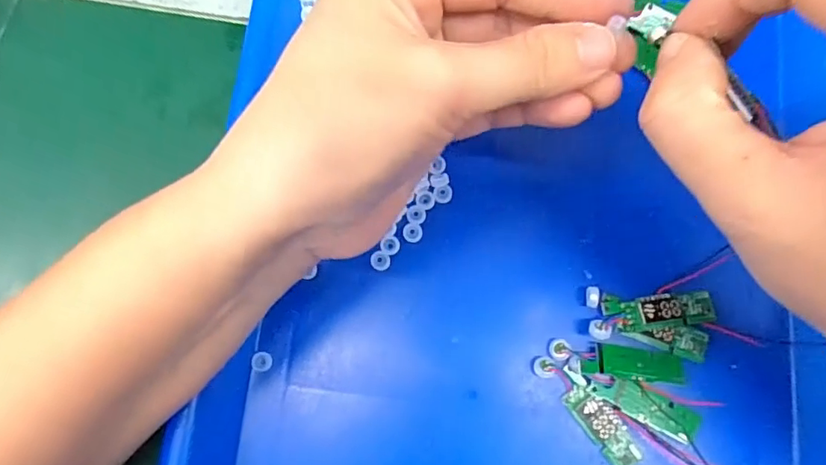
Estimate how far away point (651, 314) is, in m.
0.204
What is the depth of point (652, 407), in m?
0.201
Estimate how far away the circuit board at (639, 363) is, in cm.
20.2
